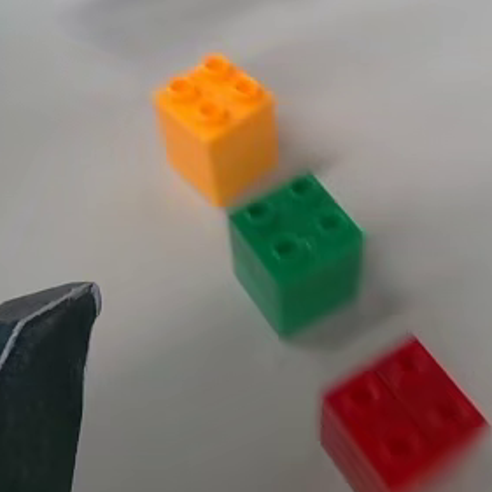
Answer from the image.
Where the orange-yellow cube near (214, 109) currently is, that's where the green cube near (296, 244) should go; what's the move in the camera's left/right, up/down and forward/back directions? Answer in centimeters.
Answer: 2.6 centimetres left, 4.4 centimetres up, 2.6 centimetres forward
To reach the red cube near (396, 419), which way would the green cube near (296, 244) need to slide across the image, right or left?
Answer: right
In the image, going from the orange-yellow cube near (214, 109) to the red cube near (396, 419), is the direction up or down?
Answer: down
